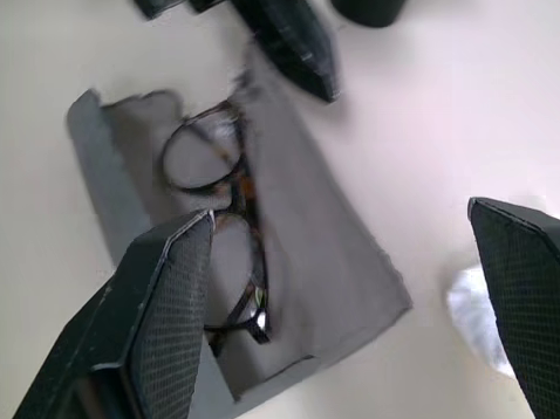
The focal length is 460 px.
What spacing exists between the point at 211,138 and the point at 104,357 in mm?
206

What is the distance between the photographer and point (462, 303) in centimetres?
22.9

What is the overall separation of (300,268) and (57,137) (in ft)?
0.463

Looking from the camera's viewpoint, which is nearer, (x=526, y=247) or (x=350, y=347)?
(x=526, y=247)

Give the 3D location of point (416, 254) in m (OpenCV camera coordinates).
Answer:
(0.073, 0.024, 0.246)

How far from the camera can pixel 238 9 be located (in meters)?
0.230

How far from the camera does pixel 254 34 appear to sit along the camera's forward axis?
23.6cm

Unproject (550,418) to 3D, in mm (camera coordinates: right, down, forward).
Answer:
(42, 33, 71)

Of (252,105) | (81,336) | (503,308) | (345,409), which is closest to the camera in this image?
(81,336)

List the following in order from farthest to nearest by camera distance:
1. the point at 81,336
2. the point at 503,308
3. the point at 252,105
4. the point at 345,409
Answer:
the point at 252,105, the point at 345,409, the point at 503,308, the point at 81,336

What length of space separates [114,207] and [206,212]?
12.3 centimetres

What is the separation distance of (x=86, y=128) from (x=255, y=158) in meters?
0.087

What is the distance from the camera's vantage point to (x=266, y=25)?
22.5cm

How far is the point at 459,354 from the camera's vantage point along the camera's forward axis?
0.219 m

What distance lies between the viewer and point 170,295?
0.241ft

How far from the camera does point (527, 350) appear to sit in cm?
7.7

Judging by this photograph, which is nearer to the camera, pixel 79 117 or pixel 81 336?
pixel 81 336

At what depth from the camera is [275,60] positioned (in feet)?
0.795

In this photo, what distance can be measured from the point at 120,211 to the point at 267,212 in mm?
74

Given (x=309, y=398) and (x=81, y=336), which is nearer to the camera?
(x=81, y=336)

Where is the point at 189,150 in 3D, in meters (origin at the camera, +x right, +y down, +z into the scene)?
(-0.049, -0.032, 0.252)

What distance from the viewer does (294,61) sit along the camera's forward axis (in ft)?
0.765
